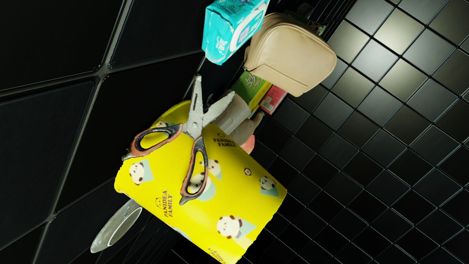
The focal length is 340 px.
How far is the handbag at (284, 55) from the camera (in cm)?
75.5
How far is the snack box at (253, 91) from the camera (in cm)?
97.0
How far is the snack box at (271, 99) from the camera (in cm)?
102.2
